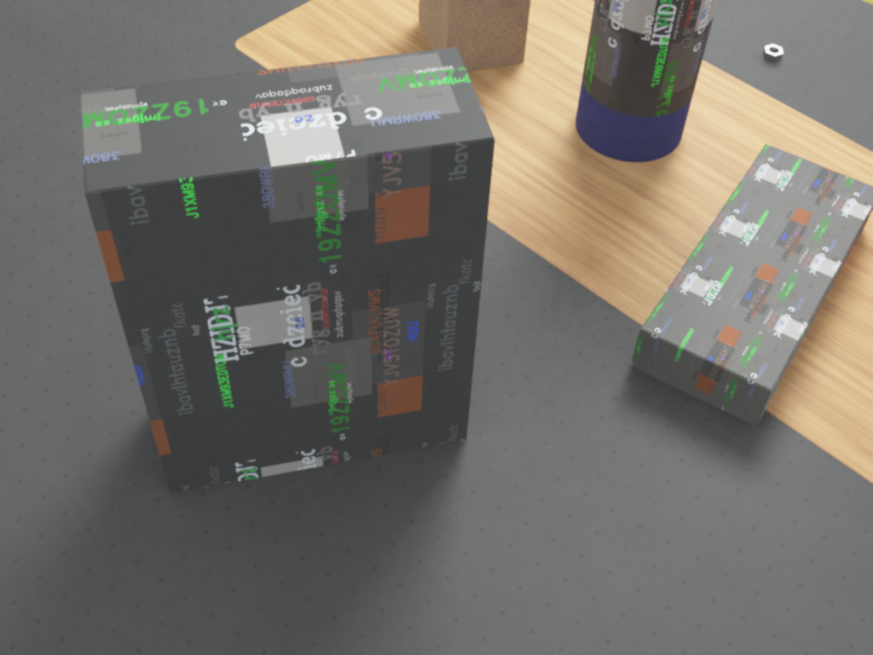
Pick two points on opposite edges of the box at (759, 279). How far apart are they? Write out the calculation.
Physical size ≈ 7.9 cm
Endpoints: (697, 246), (817, 311)
Apparent size = √((817 - 697)² + (311 - 246)²) = 136 px
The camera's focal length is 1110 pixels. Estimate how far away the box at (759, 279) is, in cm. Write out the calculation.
Distance from the camera = focal length · physical size / apparent size = 1110 · 7.9 / 136 = 64.5 cm
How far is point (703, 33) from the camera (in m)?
0.700
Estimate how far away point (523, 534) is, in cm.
57.7
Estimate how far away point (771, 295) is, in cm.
64.3
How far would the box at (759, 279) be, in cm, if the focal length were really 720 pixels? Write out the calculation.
Distance from the camera = focal length · physical size / apparent size = 720 · 7.9 / 136 = 41.8 cm
